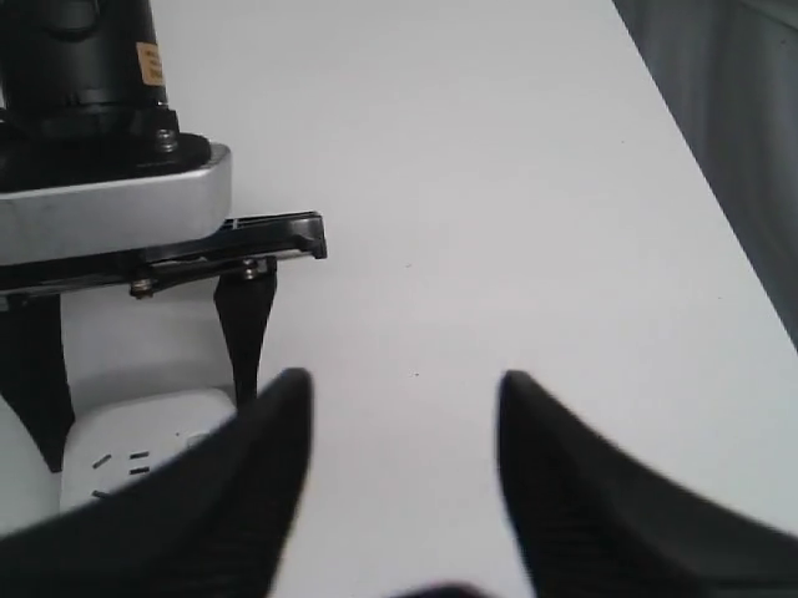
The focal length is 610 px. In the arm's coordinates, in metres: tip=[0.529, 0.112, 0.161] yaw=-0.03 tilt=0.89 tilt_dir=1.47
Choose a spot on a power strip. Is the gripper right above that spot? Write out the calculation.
Power strip: pixel (120, 441)
Spot straight below the gripper: (351, 552)
Offset right in the picture ≈ -0.101 m
Offset up in the picture ≈ 0.038 m
Picture right, in the arm's axes = (cos(yaw), sin(yaw)) = (cos(-0.03), sin(-0.03)) = (1.000, -0.030)
Picture up, in the arm's axes = (-sin(yaw), cos(yaw)) = (0.030, 1.000)
Move = offset right × picture right + offset up × picture up = -0.101 × (1.000, -0.030) + 0.038 × (0.030, 1.000) = (-0.100, 0.041) m
Goal = tip + move = (0.529, 0.112) + (-0.100, 0.041) = (0.429, 0.153) m
Distance to move = √((-0.100)² + 0.041²) = 0.108 m
Lined up (within 0.02 m)? 0.108 ≥ 0.02, so no
